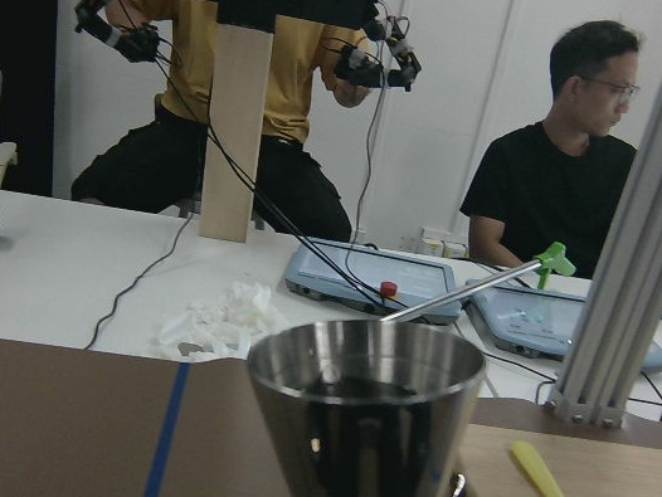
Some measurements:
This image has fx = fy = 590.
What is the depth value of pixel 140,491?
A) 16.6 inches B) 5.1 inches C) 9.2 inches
A
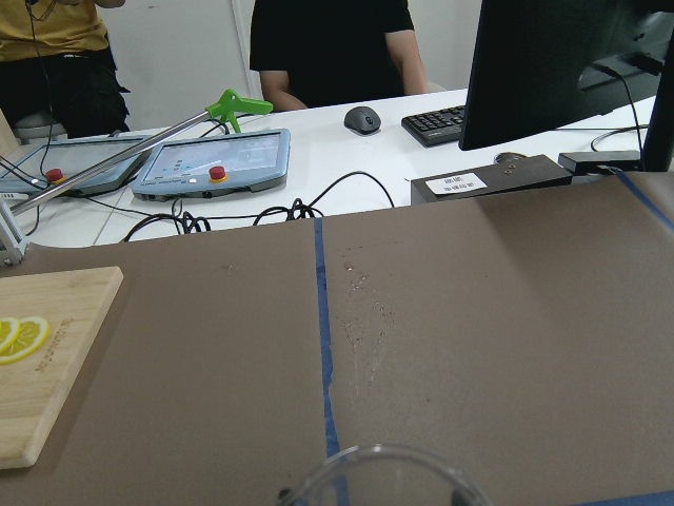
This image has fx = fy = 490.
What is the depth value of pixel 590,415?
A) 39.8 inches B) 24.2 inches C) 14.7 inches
C
